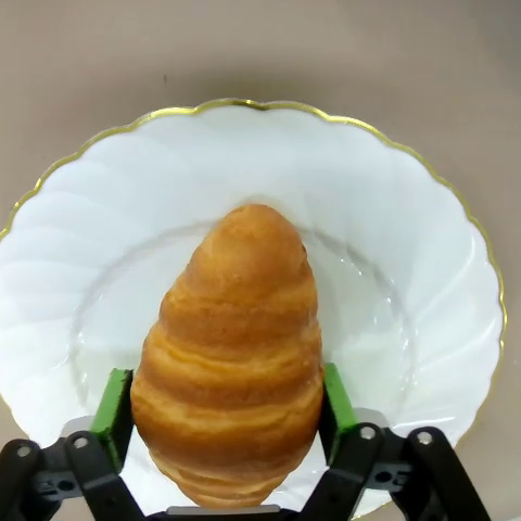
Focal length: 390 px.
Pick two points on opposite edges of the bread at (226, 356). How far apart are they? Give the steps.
Real size ≈ 5.7 cm
Edge pixels: (141, 356), (321, 356)
Apparent size = 321 - 141 = 180 px
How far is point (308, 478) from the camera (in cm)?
17.5
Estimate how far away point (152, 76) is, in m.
0.118
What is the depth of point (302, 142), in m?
0.108
